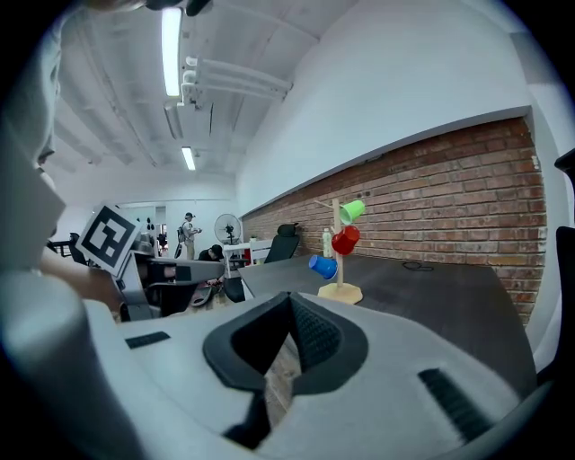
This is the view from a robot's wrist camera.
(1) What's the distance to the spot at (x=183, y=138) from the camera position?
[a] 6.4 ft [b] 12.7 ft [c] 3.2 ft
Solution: a
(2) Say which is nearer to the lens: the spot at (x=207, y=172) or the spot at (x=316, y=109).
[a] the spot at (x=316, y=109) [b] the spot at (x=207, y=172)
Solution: a
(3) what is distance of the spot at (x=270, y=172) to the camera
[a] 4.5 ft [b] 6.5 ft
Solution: b
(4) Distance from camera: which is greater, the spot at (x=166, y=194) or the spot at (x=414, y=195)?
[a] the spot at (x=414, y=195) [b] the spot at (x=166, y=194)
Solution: b
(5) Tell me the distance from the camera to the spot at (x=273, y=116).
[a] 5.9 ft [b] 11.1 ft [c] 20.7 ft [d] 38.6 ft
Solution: a
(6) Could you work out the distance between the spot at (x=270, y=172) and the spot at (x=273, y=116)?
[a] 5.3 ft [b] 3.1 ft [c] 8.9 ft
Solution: b
